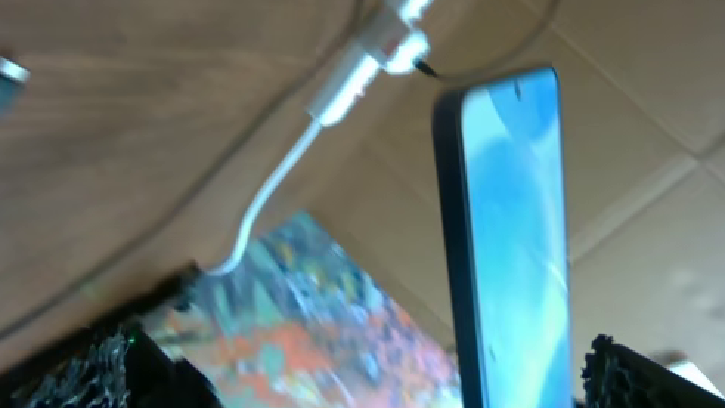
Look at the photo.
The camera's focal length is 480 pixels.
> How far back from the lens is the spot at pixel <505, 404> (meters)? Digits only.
0.142
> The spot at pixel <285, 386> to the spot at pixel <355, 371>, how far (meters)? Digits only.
0.226
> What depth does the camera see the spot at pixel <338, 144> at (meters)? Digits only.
0.802
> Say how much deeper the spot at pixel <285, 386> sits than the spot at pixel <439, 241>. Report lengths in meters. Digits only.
0.307
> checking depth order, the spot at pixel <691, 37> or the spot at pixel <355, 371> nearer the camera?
spot at pixel <691, 37>
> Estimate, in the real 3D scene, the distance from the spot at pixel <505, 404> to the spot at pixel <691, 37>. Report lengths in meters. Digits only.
0.800
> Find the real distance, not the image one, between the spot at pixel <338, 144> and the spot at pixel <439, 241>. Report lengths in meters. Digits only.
0.309
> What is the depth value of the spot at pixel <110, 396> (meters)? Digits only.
0.091
